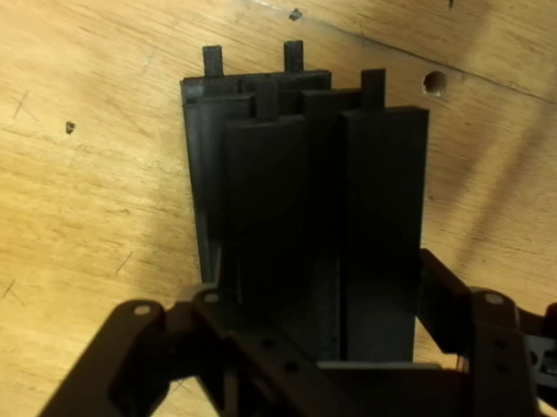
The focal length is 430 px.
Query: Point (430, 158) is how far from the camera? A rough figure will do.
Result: Approximately 8 inches
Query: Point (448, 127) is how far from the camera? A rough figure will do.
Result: Approximately 8 inches
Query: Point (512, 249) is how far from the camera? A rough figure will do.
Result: Approximately 9 inches
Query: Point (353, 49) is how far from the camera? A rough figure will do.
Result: Approximately 7 inches
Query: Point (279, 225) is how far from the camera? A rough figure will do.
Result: Approximately 5 inches
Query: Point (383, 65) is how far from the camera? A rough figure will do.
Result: Approximately 8 inches
